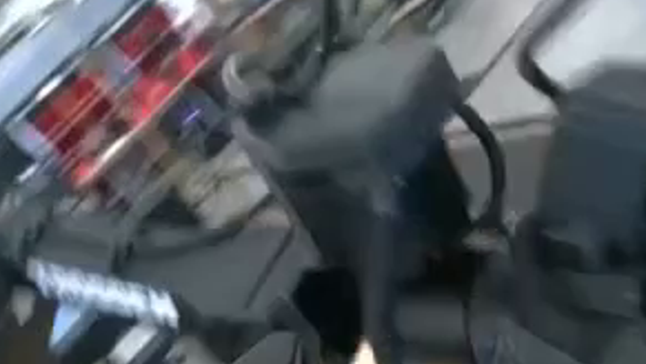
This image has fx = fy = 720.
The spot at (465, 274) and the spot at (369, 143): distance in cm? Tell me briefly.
Estimated: 7 cm.

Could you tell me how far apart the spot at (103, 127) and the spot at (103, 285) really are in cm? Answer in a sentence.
I get 453 cm.

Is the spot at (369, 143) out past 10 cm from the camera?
Yep.

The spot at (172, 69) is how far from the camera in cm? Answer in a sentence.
It's about 480 cm away.

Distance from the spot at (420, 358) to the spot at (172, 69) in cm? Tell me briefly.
Best guess: 471 cm.

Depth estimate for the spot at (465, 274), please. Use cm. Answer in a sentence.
It's 25 cm away.

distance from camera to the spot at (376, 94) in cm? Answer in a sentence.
It's roughly 23 cm from the lens.

